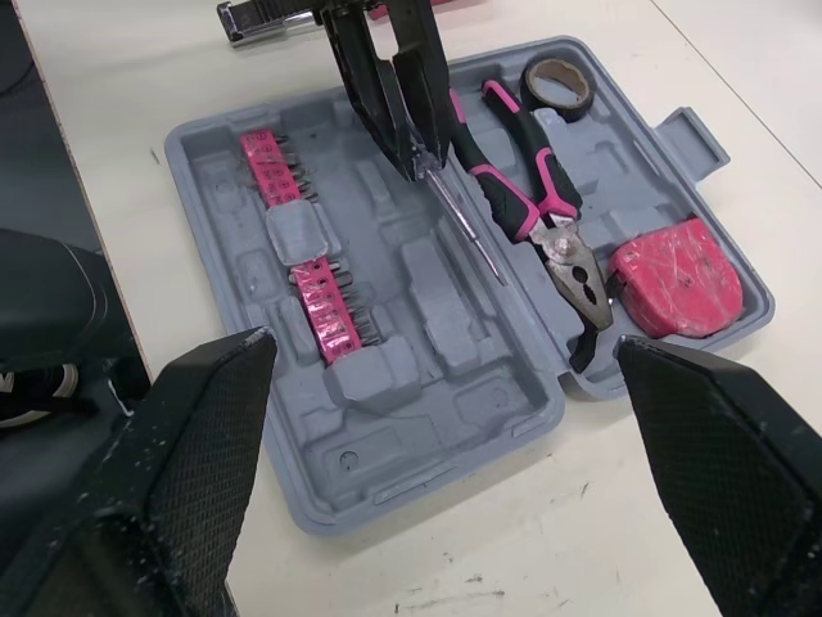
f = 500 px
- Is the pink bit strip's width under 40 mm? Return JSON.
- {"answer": true}
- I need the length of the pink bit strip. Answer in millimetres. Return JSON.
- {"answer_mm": 45}
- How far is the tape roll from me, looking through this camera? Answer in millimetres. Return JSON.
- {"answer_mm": 294}
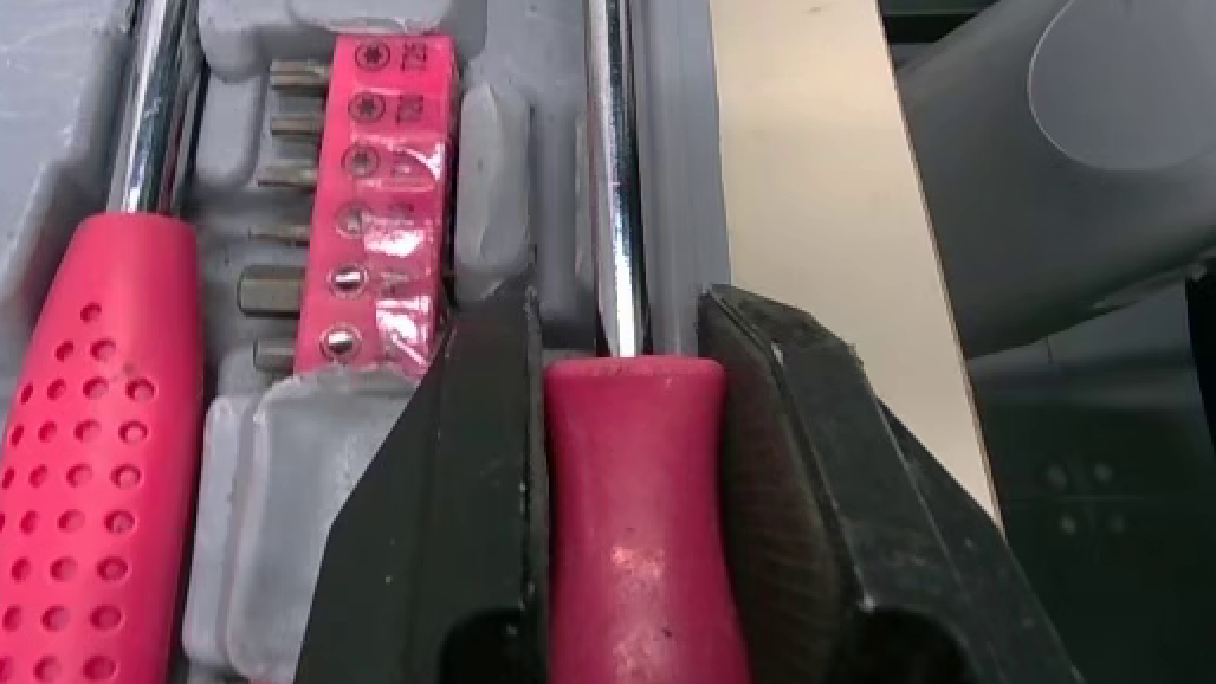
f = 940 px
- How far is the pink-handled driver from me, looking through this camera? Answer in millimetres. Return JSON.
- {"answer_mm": 111}
